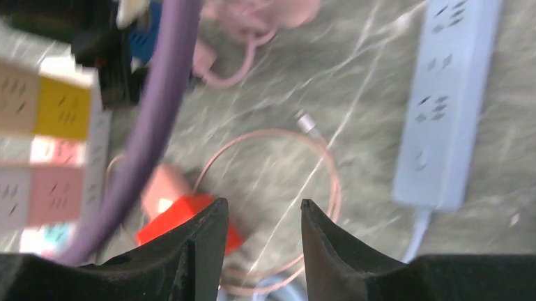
Q: Imagine a barrier running down the left edge of the frame. Which would be nearer to it sideways, the red cube adapter or the light blue socket block at <459, 28>?
A: the red cube adapter
Q: If this photo is mirrored horizontally, which side of the light blue socket block at <459, 28> will the red cube adapter be on, left or right?
A: right
